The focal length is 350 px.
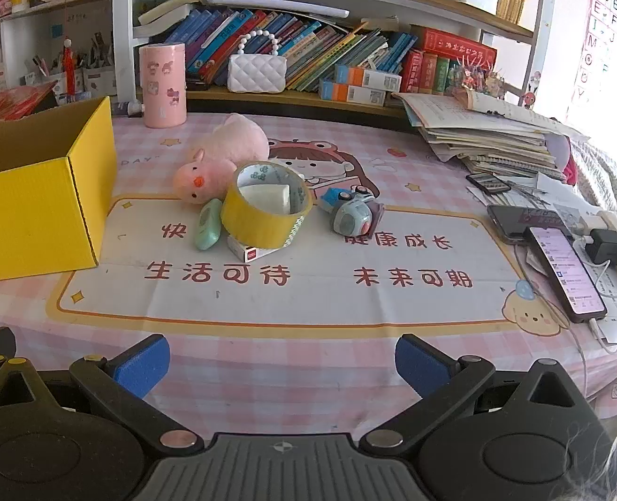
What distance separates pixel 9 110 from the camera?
516 millimetres

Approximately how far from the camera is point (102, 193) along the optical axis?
0.337m

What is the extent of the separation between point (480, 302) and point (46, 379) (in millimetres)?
358

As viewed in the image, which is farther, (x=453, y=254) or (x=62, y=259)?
(x=453, y=254)

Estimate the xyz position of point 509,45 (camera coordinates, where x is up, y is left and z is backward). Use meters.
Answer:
(0.577, -0.583, -0.749)

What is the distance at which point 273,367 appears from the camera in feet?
0.811

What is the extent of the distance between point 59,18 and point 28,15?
158mm

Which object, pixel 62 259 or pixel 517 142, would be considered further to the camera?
pixel 517 142

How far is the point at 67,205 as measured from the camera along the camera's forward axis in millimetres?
245

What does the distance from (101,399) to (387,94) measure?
792 mm

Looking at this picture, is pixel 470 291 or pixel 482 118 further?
pixel 482 118

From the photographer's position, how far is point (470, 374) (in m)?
0.079

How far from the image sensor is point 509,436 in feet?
0.171

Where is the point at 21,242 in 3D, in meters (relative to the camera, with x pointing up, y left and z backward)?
(0.008, 0.262, -0.243)

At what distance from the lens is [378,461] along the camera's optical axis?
1.99 inches

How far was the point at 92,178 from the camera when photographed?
0.970 ft

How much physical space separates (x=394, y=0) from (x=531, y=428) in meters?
0.879

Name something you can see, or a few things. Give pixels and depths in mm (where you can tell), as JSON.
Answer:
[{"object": "green oval case", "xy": [206, 224], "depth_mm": 332}, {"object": "pink plush chick", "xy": [218, 162], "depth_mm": 373}, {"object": "open yellow cardboard box", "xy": [6, 204], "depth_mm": 217}, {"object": "yellow tape roll", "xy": [266, 208]}, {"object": "pink cylinder", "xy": [162, 85], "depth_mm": 544}, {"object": "small blue-grey toy", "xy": [351, 212], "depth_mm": 361}]
